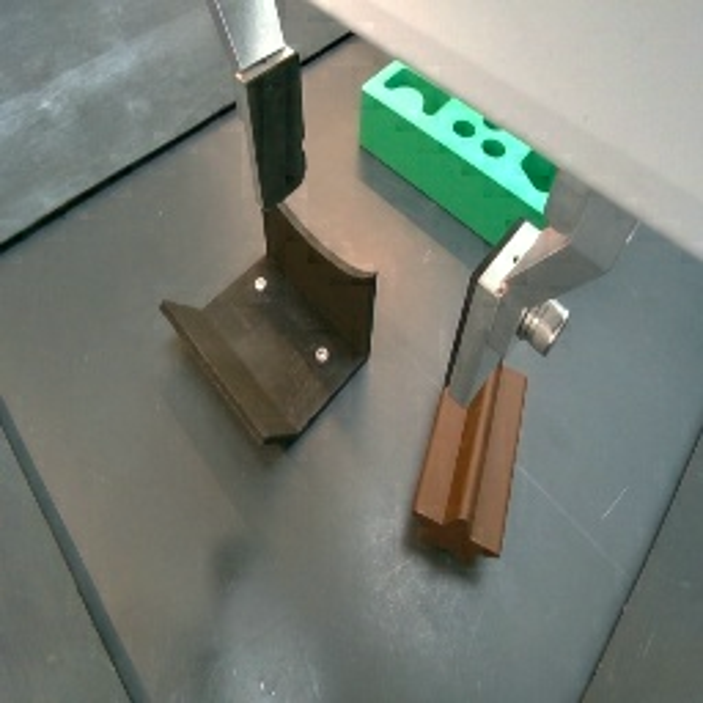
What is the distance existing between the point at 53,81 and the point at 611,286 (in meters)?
0.53

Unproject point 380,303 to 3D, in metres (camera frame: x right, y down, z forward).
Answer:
(0.032, -0.031, 0.368)

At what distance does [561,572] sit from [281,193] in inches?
9.81

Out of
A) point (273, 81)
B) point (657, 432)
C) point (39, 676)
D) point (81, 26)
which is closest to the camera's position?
point (273, 81)

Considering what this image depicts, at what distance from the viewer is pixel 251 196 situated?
1.394ft

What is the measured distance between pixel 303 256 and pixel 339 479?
0.13 m

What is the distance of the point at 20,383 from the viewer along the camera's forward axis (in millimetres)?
325

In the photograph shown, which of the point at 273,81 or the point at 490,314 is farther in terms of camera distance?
the point at 273,81

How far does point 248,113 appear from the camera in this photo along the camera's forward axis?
145 millimetres

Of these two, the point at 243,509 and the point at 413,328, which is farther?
the point at 413,328

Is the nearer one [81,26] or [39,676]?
[39,676]

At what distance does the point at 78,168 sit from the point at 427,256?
0.34 metres

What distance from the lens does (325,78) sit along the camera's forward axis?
523 mm

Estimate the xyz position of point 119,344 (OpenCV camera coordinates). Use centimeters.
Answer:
(-18.0, -0.4, 34.3)

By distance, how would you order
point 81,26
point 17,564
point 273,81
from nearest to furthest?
point 273,81
point 17,564
point 81,26

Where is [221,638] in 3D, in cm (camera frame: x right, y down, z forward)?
(-7.3, 12.8, 25.2)

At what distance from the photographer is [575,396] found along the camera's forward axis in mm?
332

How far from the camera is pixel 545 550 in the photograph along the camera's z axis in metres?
0.28

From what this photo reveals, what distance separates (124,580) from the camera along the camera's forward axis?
26.5cm

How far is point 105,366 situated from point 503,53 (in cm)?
34.2

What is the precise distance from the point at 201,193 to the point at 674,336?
44.0 cm

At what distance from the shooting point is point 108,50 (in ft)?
1.38

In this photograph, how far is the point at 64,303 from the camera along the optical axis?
36.0 cm
